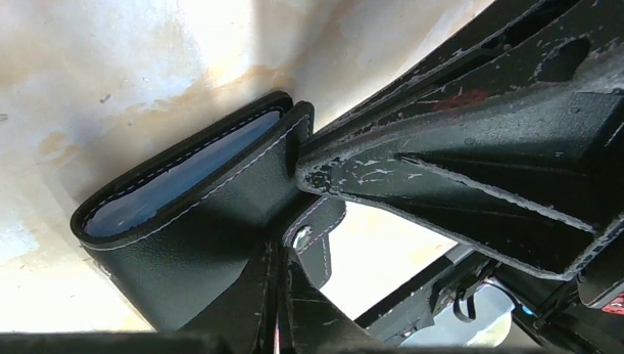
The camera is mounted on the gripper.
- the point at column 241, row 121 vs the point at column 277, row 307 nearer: The point at column 277, row 307
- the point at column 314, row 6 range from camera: 0.12 m
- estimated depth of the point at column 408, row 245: 0.30 m
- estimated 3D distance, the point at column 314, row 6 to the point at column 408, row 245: 0.21 m
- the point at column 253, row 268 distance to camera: 0.12 m
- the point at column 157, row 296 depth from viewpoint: 0.13 m
